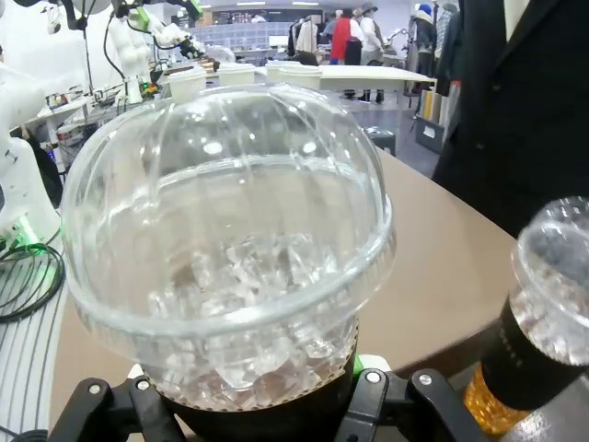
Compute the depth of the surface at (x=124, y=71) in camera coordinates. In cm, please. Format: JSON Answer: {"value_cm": 192.0}
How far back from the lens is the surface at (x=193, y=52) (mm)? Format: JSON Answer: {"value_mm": 2217}
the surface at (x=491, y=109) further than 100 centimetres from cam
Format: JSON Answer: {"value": false}
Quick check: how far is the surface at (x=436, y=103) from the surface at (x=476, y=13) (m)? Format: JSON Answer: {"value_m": 3.058}
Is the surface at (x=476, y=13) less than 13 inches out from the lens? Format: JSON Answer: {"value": false}
